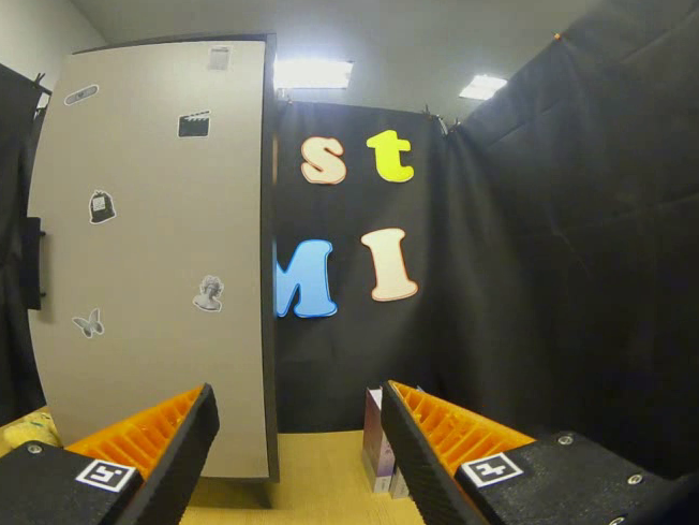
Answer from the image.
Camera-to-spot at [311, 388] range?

109.8 cm

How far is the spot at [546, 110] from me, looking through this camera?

75.1 cm

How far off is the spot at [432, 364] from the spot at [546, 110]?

98.1 cm

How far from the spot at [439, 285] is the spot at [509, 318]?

35.2 cm

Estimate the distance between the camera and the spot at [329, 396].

110.3 cm

